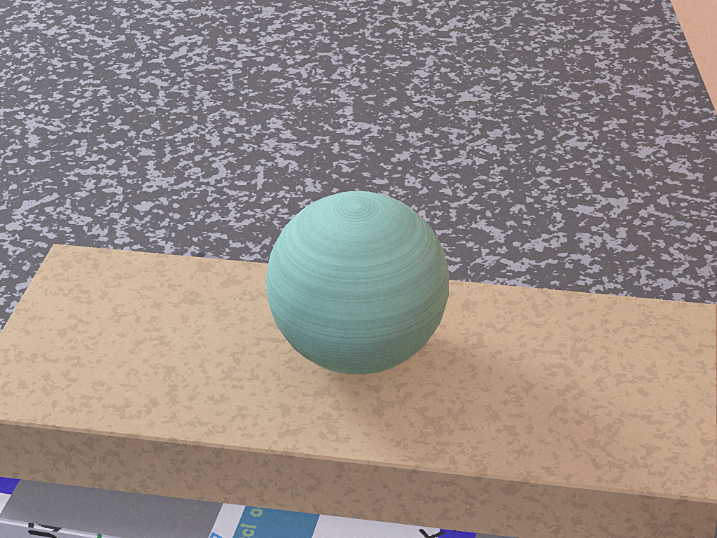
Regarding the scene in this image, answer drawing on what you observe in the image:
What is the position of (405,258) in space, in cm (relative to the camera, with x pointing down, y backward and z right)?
(-0.3, -43.6, 1.3)

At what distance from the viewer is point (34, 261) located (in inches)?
26.68

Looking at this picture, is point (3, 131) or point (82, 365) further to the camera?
point (3, 131)

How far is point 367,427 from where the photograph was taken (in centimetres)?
44.7

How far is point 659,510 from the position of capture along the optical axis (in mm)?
426

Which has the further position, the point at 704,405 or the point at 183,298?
the point at 183,298

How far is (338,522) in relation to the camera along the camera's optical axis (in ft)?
1.475

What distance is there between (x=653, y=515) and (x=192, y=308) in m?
0.162

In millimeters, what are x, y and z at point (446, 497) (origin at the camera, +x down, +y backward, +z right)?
(65, -438, 25)

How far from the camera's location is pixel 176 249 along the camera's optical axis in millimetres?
683

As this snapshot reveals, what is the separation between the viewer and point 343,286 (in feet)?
1.416

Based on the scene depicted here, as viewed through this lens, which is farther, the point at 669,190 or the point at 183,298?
the point at 669,190

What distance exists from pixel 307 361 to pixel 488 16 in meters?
0.433

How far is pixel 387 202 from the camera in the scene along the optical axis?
448 mm

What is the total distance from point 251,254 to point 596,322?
230mm

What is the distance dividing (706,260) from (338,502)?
0.921 feet

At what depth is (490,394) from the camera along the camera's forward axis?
1.503 ft
